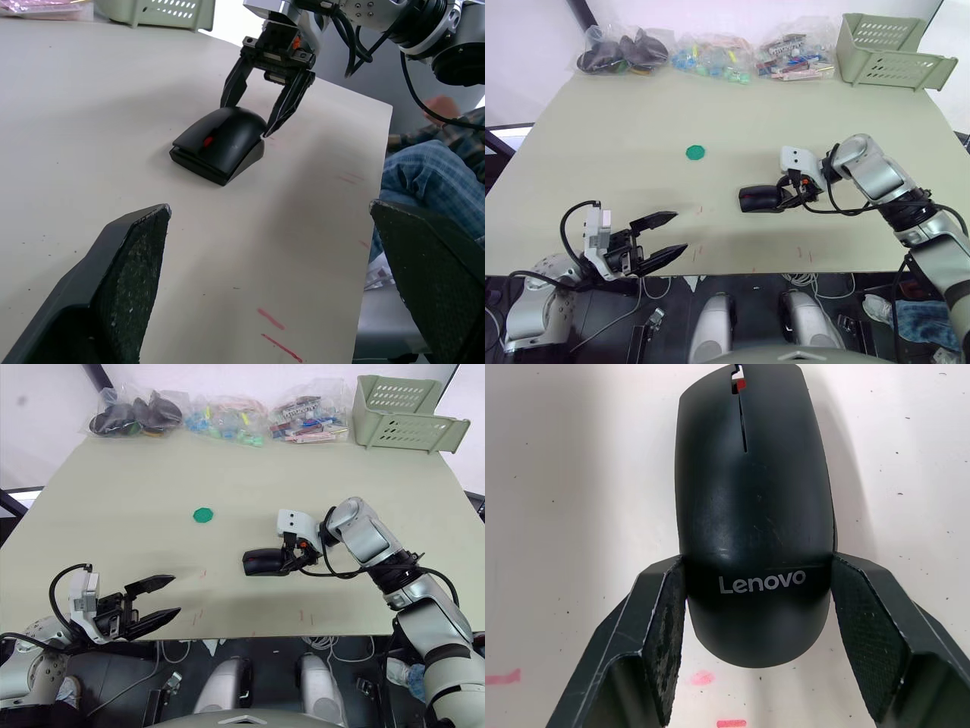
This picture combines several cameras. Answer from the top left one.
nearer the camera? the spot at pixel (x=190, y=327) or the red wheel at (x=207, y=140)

The spot at pixel (x=190, y=327).

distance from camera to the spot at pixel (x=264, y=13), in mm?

247mm.

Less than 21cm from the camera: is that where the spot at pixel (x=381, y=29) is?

No.

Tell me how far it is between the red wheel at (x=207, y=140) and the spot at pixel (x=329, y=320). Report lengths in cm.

15.8cm.

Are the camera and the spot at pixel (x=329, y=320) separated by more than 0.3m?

No.

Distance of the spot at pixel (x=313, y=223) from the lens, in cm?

23.3cm.

